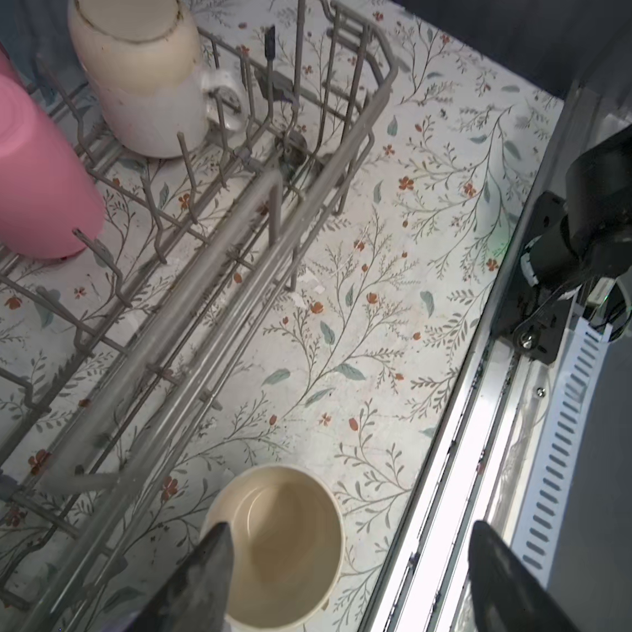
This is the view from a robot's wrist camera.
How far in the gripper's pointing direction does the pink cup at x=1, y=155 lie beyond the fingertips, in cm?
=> 17.0 centimetres along the approach axis.
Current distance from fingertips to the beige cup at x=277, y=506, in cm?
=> 22.6 centimetres, roughly.
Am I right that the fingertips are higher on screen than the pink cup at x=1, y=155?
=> No.
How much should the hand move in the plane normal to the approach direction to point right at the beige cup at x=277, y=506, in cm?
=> The in-plane displacement from the gripper axis to the beige cup at x=277, y=506 amounts to 5.5 centimetres to the left and 16.3 centimetres down.
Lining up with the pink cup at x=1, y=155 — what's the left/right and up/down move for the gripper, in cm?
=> 19.4 centimetres to the left and 7.7 centimetres up to line up with the pink cup at x=1, y=155.
